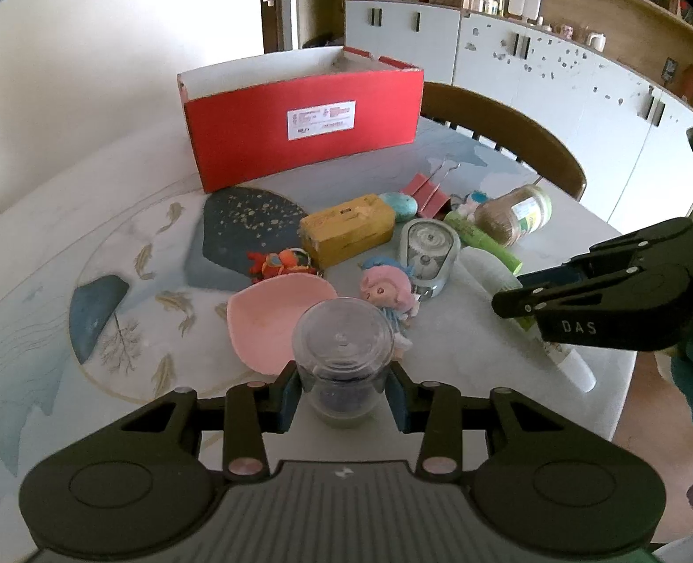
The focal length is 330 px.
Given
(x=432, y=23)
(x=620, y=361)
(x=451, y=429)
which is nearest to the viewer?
(x=451, y=429)

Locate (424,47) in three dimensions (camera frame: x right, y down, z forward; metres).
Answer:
(0.513, -1.526, 1.719)

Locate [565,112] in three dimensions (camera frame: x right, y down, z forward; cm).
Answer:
(118.6, -92.4, 132.6)

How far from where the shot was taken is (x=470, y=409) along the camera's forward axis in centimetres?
9.1

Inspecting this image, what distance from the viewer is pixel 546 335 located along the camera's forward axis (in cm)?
15.3

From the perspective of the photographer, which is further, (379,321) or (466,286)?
(466,286)

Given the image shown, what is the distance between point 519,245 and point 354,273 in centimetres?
16.2

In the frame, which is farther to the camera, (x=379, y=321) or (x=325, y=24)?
(x=325, y=24)

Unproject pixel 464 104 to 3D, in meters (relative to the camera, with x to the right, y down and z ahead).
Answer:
(0.227, -0.343, 0.544)

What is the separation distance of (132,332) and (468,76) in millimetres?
2129

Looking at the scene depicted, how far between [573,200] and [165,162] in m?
0.550

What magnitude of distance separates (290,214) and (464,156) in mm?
250

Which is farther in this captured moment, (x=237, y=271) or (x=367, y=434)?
(x=237, y=271)

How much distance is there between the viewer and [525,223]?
25.3 cm

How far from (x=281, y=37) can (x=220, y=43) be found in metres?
1.996

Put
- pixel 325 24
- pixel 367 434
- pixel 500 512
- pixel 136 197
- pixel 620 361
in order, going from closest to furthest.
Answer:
pixel 500 512
pixel 367 434
pixel 620 361
pixel 136 197
pixel 325 24

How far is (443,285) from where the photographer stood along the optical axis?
23.4cm

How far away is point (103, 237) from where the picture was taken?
285mm

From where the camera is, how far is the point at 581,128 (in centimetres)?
130.4

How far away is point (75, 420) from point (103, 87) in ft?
3.860

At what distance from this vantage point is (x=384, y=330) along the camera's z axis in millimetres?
125

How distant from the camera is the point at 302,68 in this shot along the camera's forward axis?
449mm

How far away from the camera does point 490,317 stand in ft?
0.736
